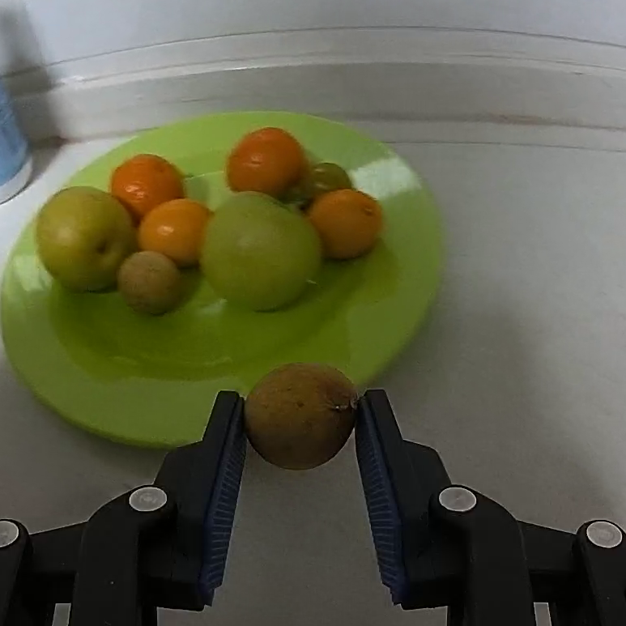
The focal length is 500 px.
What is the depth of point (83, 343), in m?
0.207
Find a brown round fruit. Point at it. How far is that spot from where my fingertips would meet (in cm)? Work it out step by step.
Where the fingertips would meet: at (303, 407), depth ≈ 12.9 cm
Brown round fruit: at (299, 415), depth ≈ 10.9 cm
Ahead = object depth - fingertip depth = 10.9 - 12.9 = -2.0 cm
Right of the fingertips ≈ -0.1 cm
Down from the fingertips ≈ -0.4 cm
Distance = sqrt(ahead^2 + right^2 + down^2) = sqrt((-2.0)^2 + (-0.1)^2 + (-0.4)^2) = 2.0 cm
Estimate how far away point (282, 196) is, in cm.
25.5
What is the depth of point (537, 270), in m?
0.229
